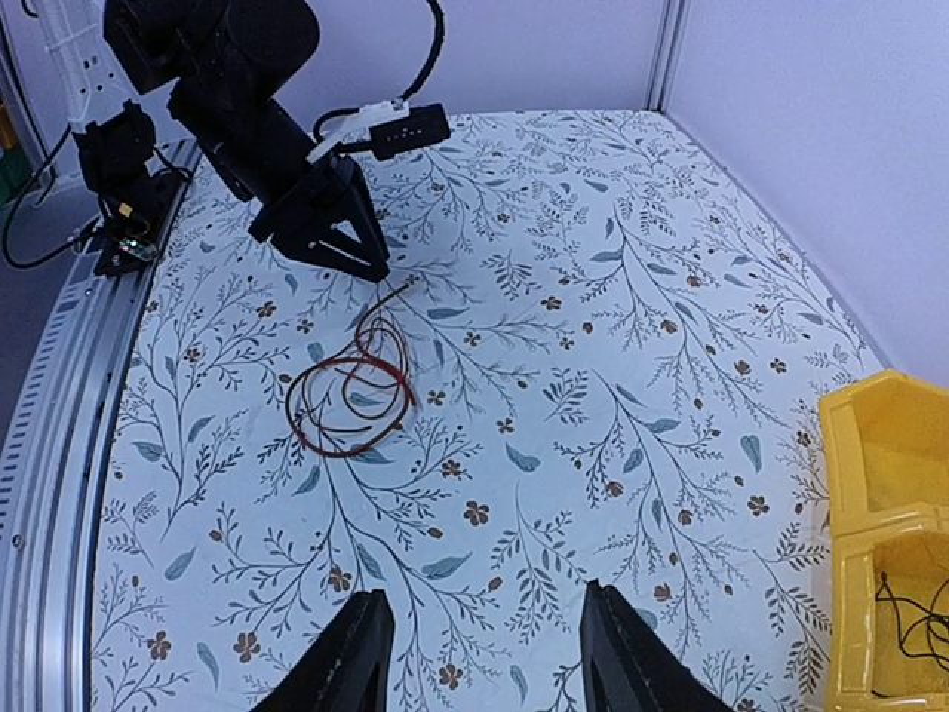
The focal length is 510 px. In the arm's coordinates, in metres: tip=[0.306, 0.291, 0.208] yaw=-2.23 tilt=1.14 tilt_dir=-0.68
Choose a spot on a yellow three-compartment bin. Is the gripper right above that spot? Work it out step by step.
Yellow three-compartment bin: at (884, 423)
Where the gripper would land: (467, 673)
Offset right in the picture ≈ 0.339 m
Offset up in the picture ≈ 0.137 m
Picture right, in the arm's axes = (cos(yaw), sin(yaw)) = (cos(-2.23), sin(-2.23)) = (-0.612, -0.790)
Picture up, in the arm's axes = (-sin(yaw), cos(yaw)) = (0.790, -0.612)
Move = offset right * picture right + offset up * picture up = 0.339 * (-0.612, -0.790) + 0.137 * (0.790, -0.612) = (-0.099, -0.352) m
New position = tip + move = (0.306, 0.291) + (-0.099, -0.352) = (0.207, -0.061) m
Distance to move = sqrt((-0.099)^2 + (-0.352)^2) = 0.366 m
Lined up (within 0.02 m)? 0.366 >= 0.02, so no
